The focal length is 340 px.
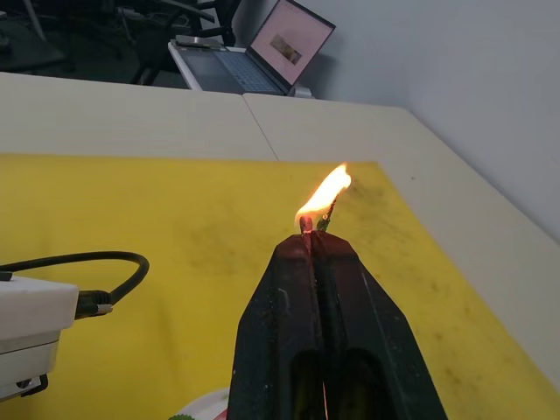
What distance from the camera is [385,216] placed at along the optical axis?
1.400ft

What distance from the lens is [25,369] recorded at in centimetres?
10.2

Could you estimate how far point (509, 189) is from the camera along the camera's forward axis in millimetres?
610

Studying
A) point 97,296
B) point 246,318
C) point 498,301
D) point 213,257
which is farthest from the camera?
point 498,301

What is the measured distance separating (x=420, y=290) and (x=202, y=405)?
243mm

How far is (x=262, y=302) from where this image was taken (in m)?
0.07

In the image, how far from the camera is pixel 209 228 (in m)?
0.33

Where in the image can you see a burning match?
[307,224]

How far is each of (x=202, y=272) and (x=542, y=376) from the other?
327 millimetres

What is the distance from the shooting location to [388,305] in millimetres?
69

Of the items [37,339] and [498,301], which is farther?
[498,301]

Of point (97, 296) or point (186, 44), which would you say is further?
point (186, 44)

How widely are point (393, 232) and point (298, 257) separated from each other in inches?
13.97

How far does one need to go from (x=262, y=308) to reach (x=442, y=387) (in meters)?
0.28

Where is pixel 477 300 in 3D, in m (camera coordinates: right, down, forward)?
(0.210, 0.101, 0.359)

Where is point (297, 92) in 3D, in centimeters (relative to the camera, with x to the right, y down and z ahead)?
(5.2, -35.8, 106.2)

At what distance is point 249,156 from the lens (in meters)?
0.46

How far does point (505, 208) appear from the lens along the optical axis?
0.57 meters
